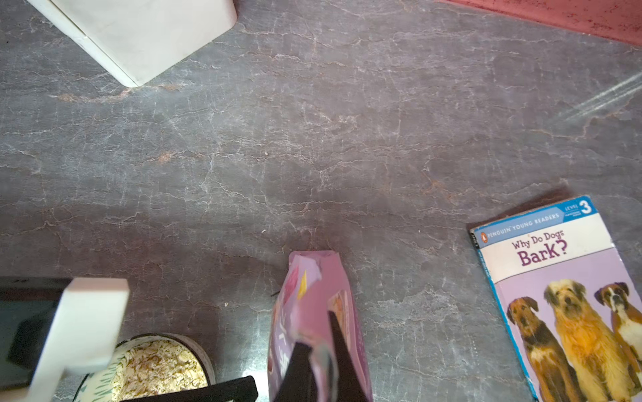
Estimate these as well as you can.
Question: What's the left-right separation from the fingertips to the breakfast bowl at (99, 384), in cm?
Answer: 19.3 cm to the left.

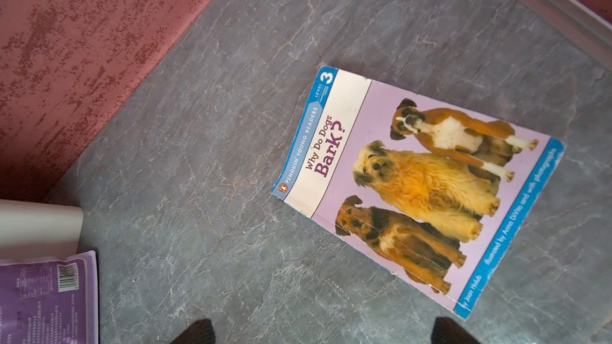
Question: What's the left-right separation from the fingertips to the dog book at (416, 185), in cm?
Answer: 9.0 cm to the right.

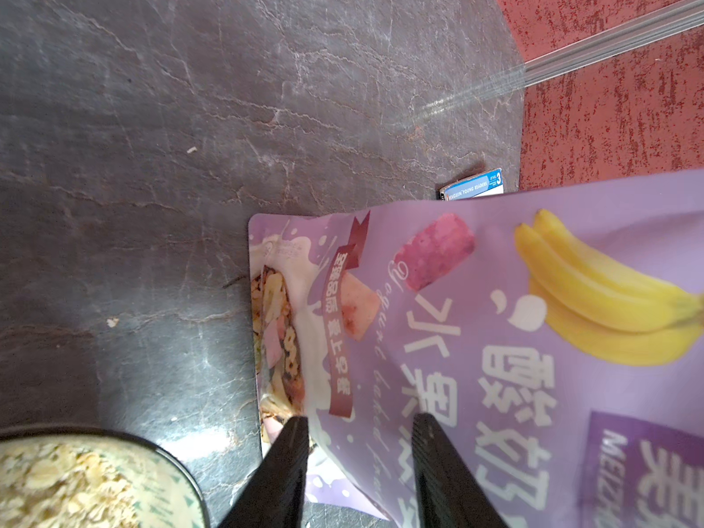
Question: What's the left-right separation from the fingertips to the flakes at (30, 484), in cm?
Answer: 10.4 cm to the left.

